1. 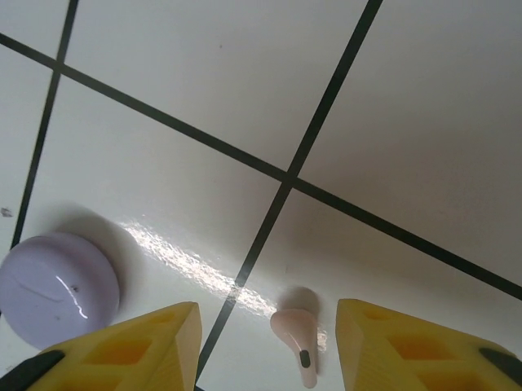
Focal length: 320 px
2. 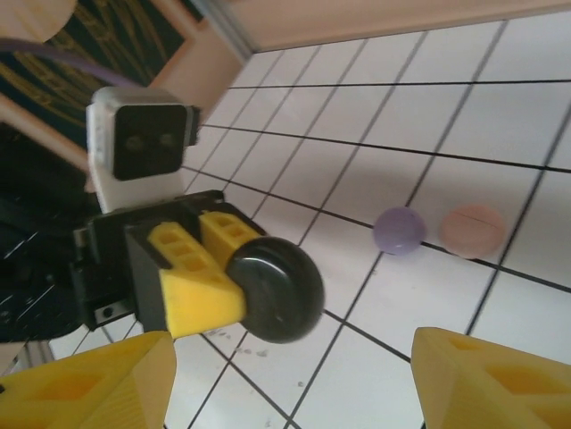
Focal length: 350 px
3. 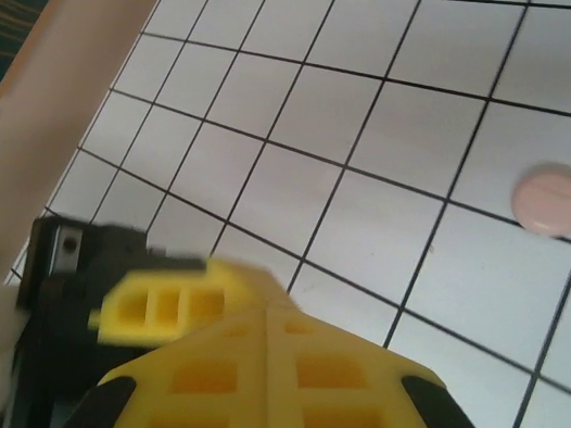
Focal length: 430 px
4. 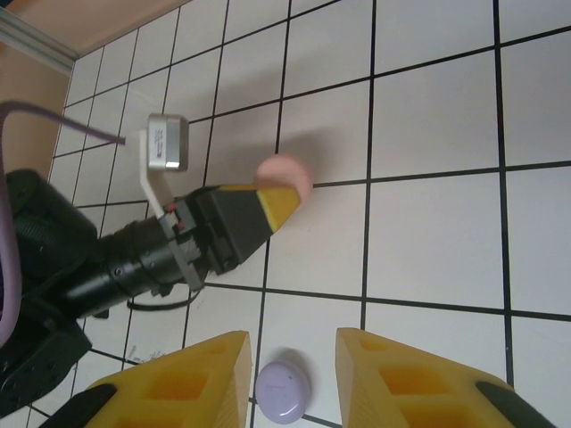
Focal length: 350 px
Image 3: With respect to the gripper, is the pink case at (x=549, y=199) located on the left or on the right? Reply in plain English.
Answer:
Right, that's it.
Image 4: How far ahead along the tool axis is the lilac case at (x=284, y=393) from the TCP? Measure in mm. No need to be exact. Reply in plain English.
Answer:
Approx. 125 millimetres.
